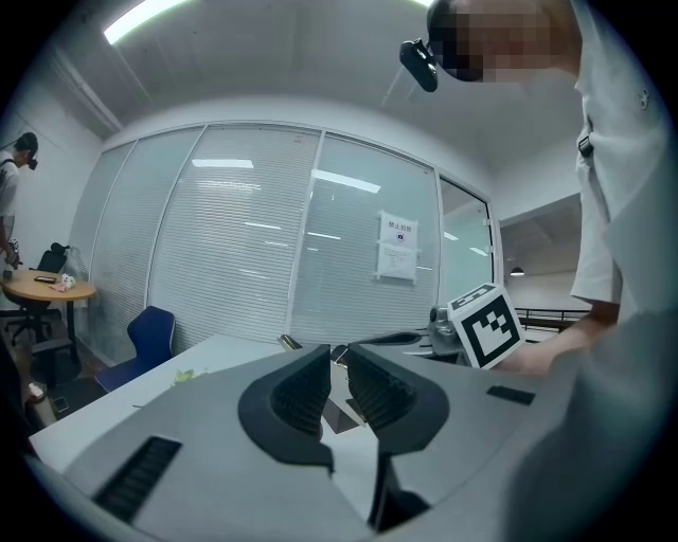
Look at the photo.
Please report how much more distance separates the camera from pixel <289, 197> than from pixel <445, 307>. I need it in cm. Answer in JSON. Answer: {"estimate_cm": 82.2}
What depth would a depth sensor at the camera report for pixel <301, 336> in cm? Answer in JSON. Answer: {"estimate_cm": 93.0}
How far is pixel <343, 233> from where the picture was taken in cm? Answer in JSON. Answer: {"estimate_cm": 104.4}
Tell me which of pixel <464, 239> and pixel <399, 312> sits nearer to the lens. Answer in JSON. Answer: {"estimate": "pixel <399, 312>"}
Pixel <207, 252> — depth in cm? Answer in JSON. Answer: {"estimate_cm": 86.4}
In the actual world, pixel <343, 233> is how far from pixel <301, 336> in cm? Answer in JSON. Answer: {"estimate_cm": 71.2}
